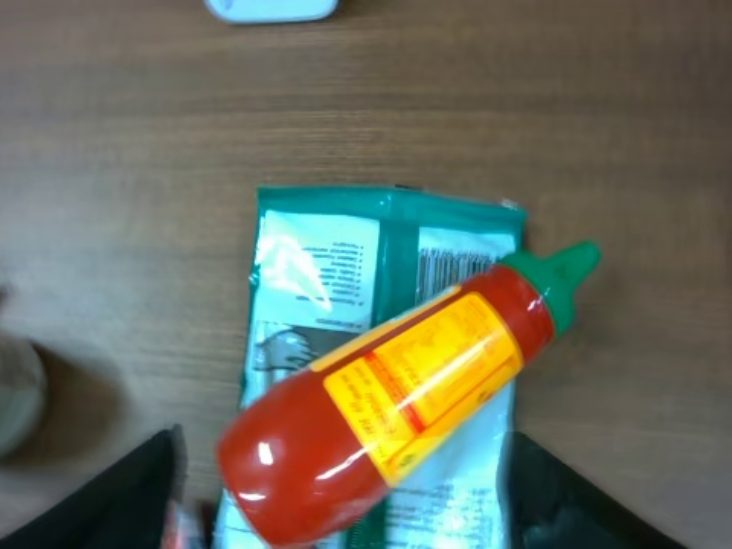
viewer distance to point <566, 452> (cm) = 23.0
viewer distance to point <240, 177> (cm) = 29.6
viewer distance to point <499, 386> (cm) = 20.2
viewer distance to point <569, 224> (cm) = 26.8
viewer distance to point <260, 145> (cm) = 30.2
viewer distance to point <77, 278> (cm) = 28.1
